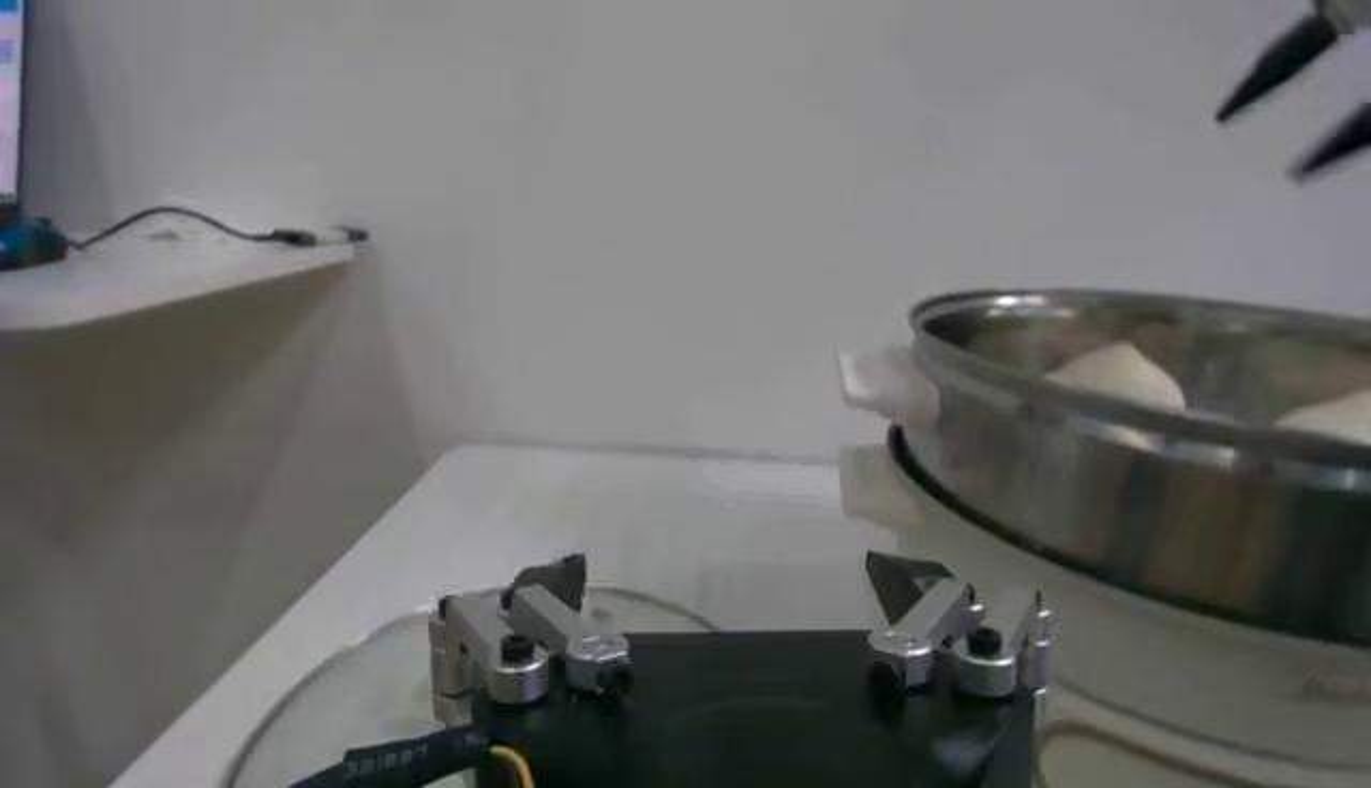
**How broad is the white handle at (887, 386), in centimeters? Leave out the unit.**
4.4

